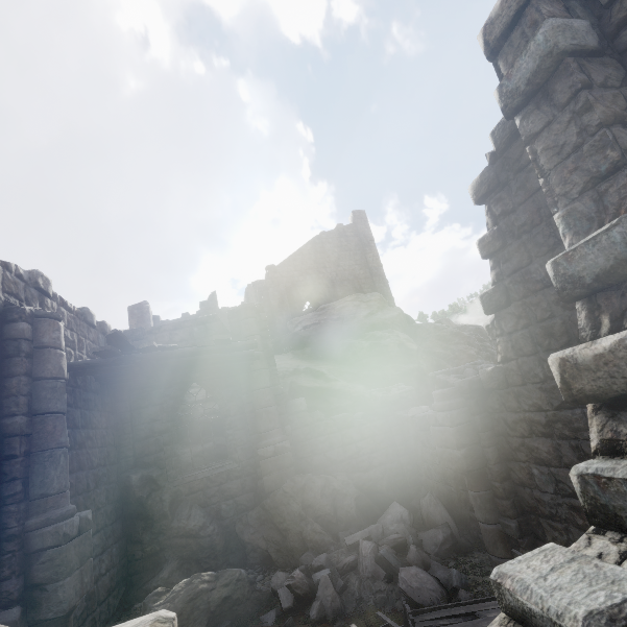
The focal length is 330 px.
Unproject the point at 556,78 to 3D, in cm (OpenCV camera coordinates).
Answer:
(265, -256, 355)

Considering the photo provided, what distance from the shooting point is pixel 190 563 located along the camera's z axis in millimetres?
9451

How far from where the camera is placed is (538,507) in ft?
20.2

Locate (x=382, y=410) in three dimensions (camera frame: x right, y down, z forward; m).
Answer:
(2.54, 3.54, 12.17)

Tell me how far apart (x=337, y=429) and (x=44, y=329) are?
867 centimetres

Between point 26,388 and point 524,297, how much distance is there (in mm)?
8767

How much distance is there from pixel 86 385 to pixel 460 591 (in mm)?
9647

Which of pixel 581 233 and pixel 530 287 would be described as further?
pixel 530 287

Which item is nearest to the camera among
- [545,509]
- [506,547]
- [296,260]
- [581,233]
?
[581,233]

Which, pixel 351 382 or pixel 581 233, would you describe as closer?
pixel 581 233

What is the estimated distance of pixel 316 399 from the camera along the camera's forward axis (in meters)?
14.9

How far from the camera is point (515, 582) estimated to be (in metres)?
2.29

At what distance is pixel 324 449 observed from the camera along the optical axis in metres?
11.3

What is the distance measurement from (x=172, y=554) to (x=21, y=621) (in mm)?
5038

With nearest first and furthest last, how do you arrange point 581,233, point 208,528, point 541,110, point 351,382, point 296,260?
point 581,233, point 541,110, point 208,528, point 351,382, point 296,260

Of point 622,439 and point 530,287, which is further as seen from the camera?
point 530,287

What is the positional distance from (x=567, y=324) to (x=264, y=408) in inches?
335

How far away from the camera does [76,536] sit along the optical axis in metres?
5.73

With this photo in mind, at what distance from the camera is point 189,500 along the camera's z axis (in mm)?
10174

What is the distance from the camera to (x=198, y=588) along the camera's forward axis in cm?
633

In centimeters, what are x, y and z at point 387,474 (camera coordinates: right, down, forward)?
(253, 544, 1130)

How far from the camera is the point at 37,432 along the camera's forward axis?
5.86 metres

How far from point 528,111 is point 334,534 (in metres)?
10.2
